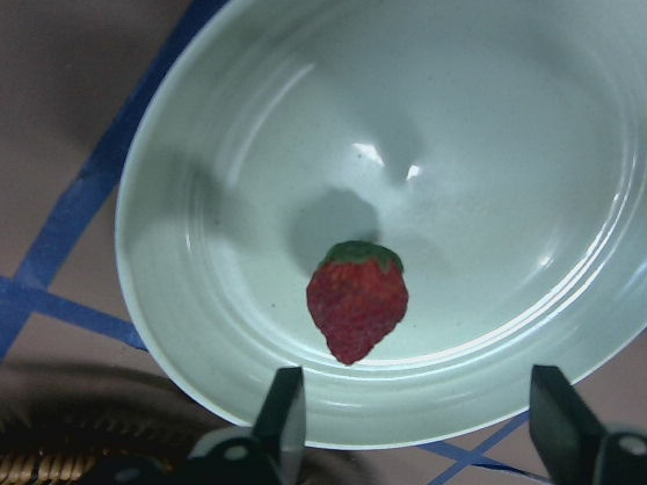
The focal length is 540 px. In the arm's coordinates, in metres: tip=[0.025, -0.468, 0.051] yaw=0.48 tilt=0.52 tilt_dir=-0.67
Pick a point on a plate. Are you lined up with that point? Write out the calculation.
Plate: pixel (529, 132)
Spot straight below the gripper: (395, 317)
Error right in the image ≈ 0.048 m
Error up in the image ≈ 0.052 m
Image right, in the arm's axes = (cos(yaw), sin(yaw)) = (cos(0.48), sin(0.48)) = (0.887, 0.462)
Image up, in the arm's axes = (-sin(yaw), cos(yaw)) = (-0.462, 0.887)
Move = error right * image right + error up * image up = 0.048 * (0.887, 0.462) + 0.052 * (-0.462, 0.887) = (0.019, 0.068) m
Goal = tip + move = (0.025, -0.468) + (0.019, 0.068) = (0.044, -0.400) m
Length of the move = sqrt(0.019^2 + 0.068^2) = 0.071 m
Lined up (within 0.02 m)? 0.071 >= 0.02, so no
